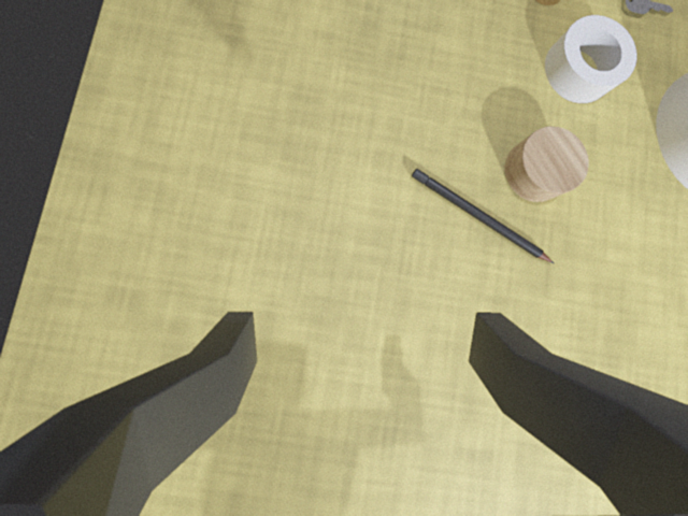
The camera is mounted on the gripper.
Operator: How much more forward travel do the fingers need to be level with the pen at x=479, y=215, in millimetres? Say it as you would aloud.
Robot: One hundred eight millimetres
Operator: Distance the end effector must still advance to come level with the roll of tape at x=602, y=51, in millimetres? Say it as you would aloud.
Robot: One hundred sixty-one millimetres
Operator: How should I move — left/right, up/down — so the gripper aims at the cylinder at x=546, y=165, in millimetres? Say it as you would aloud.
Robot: Right one hundred twenty-eight millimetres; up fifty-nine millimetres
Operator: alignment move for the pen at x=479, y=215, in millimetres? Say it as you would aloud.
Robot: Right eighty-seven millimetres; up twenty-six millimetres
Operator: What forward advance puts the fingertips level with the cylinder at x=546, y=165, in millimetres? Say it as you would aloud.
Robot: One hundred ten millimetres
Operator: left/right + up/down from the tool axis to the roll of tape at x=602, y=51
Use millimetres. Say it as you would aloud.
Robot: Right one hundred eighty-eight millimetres; up one hundred forty millimetres
